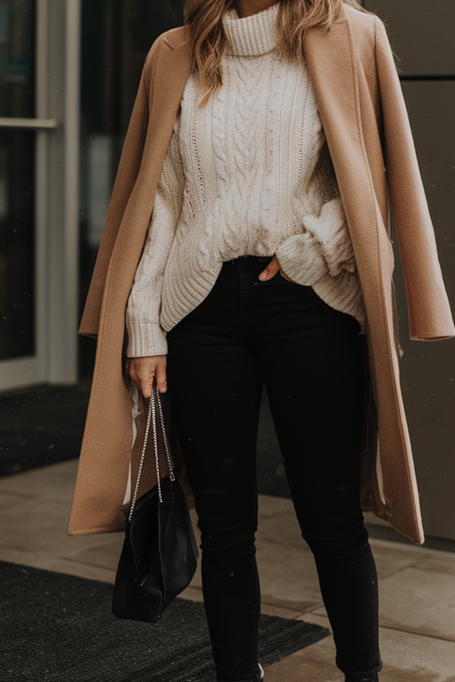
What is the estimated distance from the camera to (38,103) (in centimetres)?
577

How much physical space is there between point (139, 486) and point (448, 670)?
1.17 m

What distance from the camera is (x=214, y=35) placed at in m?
2.57

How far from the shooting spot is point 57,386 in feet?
18.1

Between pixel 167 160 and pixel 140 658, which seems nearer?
pixel 167 160

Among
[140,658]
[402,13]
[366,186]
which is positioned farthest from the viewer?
[402,13]

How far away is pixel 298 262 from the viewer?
97.9 inches

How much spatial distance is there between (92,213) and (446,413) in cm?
214

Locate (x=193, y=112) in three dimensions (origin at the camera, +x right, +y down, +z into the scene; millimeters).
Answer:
(-69, -459, 2557)

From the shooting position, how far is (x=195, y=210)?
8.42 ft

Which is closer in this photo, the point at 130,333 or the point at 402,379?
the point at 130,333

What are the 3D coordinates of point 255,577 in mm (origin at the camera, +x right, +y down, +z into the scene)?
(59, 493, 2704)

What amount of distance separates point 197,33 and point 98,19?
295 cm

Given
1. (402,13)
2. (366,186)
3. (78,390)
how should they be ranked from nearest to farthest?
(366,186)
(402,13)
(78,390)

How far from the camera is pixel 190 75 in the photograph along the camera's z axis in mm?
2595

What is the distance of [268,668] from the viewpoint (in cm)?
339

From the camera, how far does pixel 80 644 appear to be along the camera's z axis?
3544 mm

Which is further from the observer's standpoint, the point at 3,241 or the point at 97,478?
the point at 3,241

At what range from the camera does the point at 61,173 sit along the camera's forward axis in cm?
570

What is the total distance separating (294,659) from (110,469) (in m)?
1.07

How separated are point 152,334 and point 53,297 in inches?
122

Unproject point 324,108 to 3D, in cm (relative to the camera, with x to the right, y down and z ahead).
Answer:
(19, -46, 249)

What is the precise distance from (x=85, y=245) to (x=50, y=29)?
96 centimetres
